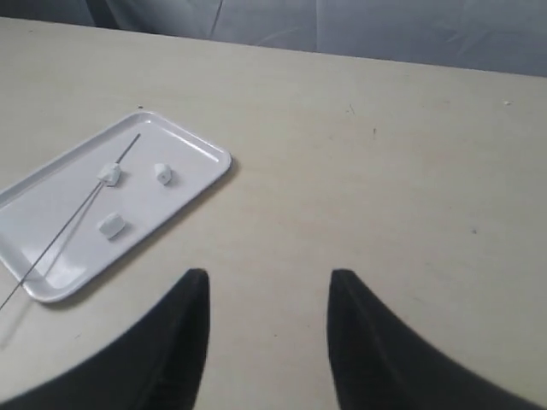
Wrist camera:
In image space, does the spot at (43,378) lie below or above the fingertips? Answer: below
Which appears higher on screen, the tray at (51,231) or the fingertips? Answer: the tray at (51,231)
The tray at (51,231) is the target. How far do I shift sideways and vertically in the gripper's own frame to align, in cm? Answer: 24.3 to the left, 14.1 down
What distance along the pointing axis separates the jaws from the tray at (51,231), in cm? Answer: 33.0
